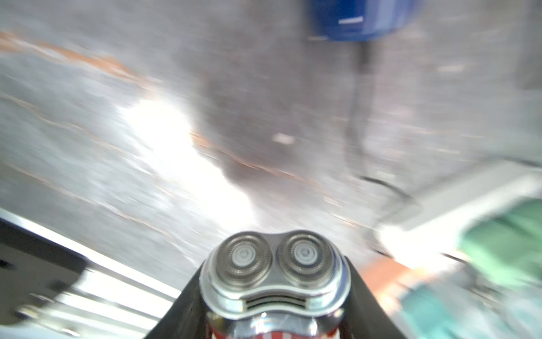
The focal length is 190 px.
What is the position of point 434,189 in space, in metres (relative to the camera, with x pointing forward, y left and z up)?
(0.197, -0.167, -0.025)

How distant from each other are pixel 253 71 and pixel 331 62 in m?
0.05

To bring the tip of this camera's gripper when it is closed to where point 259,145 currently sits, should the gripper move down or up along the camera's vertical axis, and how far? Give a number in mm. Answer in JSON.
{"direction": "up", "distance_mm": 63}

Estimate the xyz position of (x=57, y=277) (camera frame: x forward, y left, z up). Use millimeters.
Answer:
(127, 146, -71)

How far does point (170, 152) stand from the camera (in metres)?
0.11

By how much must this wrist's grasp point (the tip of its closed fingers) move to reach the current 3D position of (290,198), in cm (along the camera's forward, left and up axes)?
(6.0, -1.4, 2.5)

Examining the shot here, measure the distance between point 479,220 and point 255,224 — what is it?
219 mm

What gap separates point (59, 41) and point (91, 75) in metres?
0.01

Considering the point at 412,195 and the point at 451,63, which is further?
the point at 412,195

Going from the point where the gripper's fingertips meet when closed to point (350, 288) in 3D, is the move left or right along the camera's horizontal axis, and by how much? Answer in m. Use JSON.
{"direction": "right", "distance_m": 0.026}

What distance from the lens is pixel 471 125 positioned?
0.17 meters

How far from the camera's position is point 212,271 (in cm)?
6.3

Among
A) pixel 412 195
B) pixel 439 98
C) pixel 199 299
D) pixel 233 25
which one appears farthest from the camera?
pixel 412 195

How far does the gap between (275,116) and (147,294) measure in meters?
0.18

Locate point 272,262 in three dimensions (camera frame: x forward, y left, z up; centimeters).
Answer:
(6.4, 0.0, -3.1)

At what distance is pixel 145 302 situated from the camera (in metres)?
0.17

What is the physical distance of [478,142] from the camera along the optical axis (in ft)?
0.60

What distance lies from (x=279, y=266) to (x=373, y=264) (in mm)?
235

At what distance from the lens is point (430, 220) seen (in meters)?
0.18

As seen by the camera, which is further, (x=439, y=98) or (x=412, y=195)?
(x=412, y=195)

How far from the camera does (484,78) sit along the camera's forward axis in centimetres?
14.8

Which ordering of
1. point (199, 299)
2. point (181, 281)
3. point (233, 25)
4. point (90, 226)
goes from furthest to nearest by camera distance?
point (181, 281) → point (90, 226) → point (233, 25) → point (199, 299)

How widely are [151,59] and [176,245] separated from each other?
12.1 cm

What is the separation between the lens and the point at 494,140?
0.19 meters

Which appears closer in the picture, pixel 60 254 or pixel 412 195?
pixel 60 254

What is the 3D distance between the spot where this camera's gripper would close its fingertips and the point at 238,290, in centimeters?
4.0

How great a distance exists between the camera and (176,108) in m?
0.10
